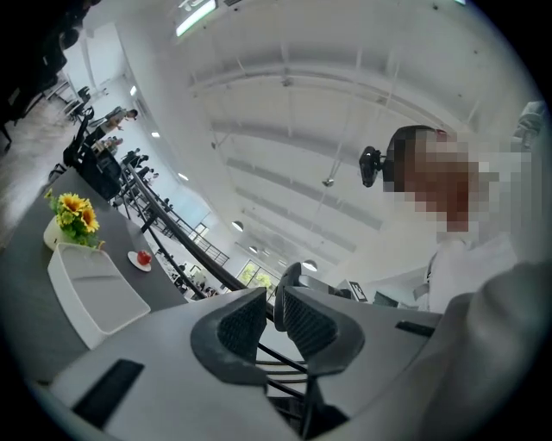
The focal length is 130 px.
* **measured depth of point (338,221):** 377.2 cm
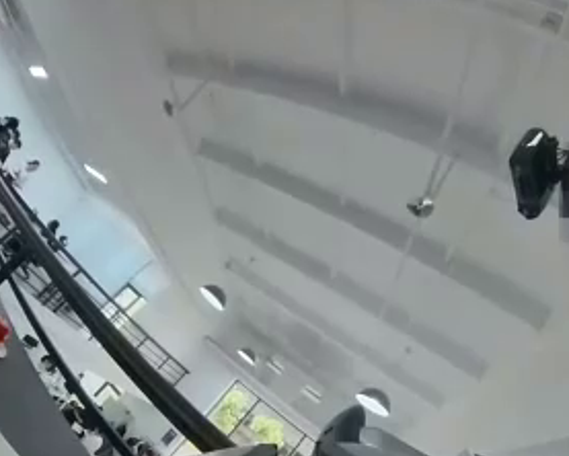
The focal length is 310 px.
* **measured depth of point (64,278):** 114.6 cm
